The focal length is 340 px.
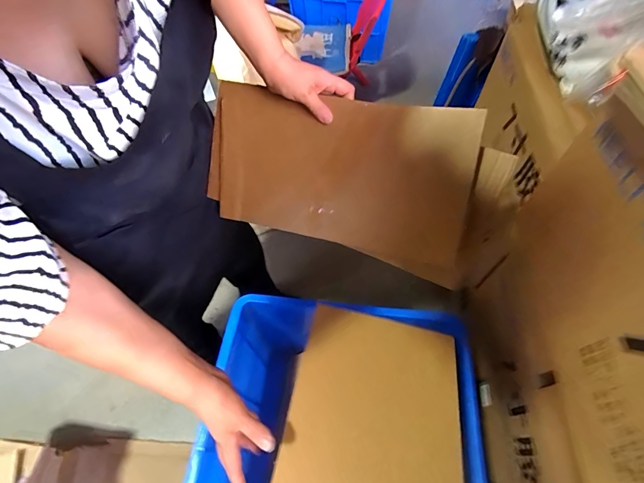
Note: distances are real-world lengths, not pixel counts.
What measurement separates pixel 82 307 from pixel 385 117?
16.71 inches

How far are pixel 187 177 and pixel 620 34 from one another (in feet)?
2.286

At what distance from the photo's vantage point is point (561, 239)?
1.302 ft

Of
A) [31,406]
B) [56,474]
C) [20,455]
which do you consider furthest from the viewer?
[31,406]

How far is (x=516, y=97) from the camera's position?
62.6 centimetres

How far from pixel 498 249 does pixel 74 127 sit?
2.122 ft

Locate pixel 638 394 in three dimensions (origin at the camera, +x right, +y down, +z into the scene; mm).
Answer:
(223, 107, 238)

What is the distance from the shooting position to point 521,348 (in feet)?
1.857

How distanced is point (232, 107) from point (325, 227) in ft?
0.850

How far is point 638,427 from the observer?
0.776 ft

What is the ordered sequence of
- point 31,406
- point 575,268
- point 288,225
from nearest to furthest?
point 575,268, point 288,225, point 31,406

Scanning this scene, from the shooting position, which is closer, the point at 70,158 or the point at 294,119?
the point at 70,158

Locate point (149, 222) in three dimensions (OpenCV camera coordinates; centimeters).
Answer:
(-28.2, -3.2, 55.3)

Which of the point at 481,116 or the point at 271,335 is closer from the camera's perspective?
the point at 481,116

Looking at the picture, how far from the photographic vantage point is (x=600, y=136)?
293 millimetres

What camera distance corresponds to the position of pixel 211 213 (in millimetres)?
669

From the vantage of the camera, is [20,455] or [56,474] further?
[56,474]

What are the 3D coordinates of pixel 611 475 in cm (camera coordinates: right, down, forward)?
(21.9, 17.7, 25.6)

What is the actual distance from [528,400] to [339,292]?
2.179ft

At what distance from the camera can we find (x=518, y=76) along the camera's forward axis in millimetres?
619

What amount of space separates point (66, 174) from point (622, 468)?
471 millimetres

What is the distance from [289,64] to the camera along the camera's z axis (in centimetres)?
46.2

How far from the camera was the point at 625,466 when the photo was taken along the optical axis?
9.64 inches
